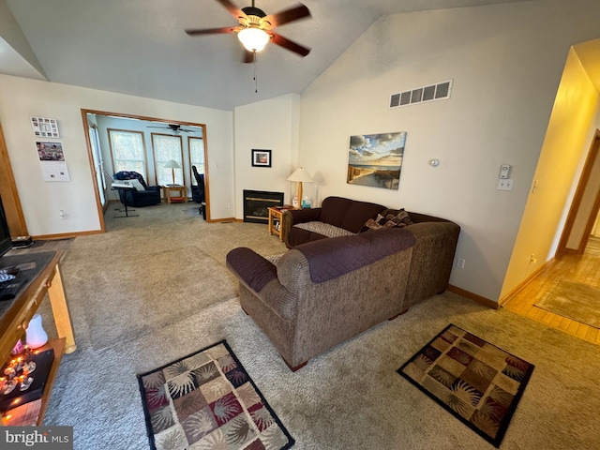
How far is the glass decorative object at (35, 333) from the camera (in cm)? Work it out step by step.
Edges: (37, 314), (37, 348)
Real size ≈ 21.2 cm
Size in pixels = 348 - 314 = 34 px
Focal length ≈ 240 px
Distance from the camera = focal length · real size / size in pixels = 240 · 21.2 / 34 = 149.6 cm
